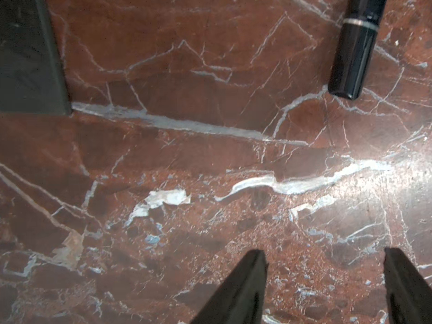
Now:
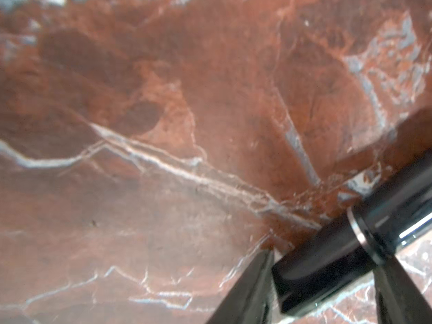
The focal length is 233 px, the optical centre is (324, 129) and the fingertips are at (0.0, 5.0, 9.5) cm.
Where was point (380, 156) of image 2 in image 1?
out of view
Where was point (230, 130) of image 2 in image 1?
out of view
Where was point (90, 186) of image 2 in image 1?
out of view
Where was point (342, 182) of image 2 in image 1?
out of view
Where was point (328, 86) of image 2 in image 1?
out of view
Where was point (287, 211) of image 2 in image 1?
out of view
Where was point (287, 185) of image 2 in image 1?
out of view
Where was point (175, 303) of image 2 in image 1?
[220, 77]
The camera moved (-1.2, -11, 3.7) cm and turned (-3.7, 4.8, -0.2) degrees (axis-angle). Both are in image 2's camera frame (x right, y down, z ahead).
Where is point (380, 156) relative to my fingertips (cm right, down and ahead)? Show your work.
Match in image 1: out of view, so can't triangulate
Estimated depth ≈ 8.6 cm
Right of the camera = (x − centre x) × depth / focal length = (380 − 324) × 8.6 / 233 = 2.1 cm
Down from the camera = (y − centre y) × depth / focal length = (156 − 129) × 8.6 / 233 = 1.0 cm
From the fingertips = (right, down, depth) − fingertips = (2.1, 1.0, 8.6) − (0.0, 5.0, 9.5) = (2.1, -4.0, -0.9) cm
Is that point where the fingertips would close? no
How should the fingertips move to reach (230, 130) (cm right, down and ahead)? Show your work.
Match in image 1: out of view, so can't triangulate
Estimated depth ≈ 7.8 cm
Right of the camera = (x − centre x) × depth / focal length = (230 − 324) × 7.8 / 233 = -3.1 cm
Down from the camera = (y − centre y) × depth / focal length = (130 − 129) × 7.8 / 233 = 0.0 cm
From the fingertips = (right, down, depth) − fingertips = (-3.1, 0.0, 7.8) − (0.0, 5.0, 9.5) = (-3.1, -5.0, -1.7) cm
Is that point where the fingertips would close? no
